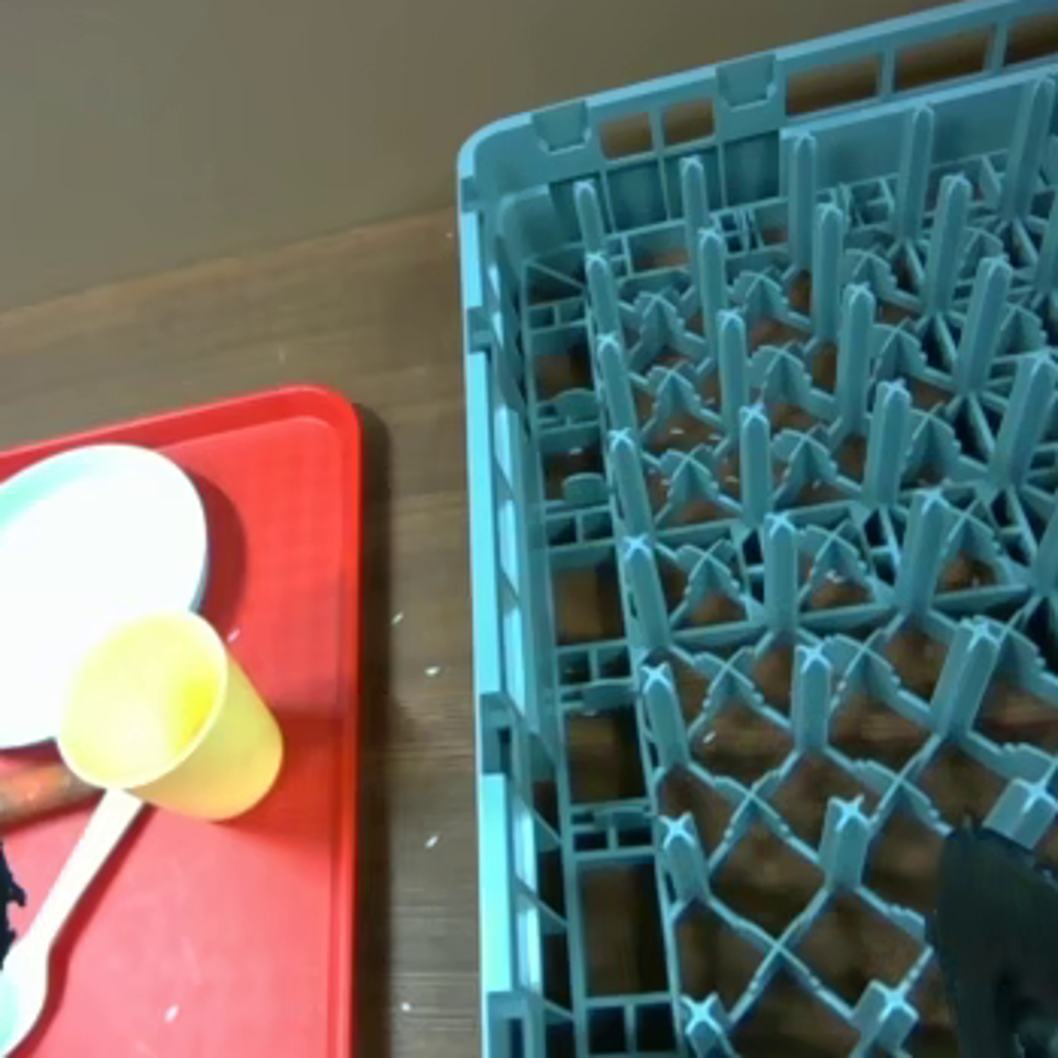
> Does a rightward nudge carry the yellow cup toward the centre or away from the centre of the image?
Toward the centre.
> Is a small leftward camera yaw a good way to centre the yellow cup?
Yes.
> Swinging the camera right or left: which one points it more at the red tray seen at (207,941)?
Left.
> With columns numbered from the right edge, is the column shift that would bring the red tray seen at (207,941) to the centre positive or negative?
Negative.
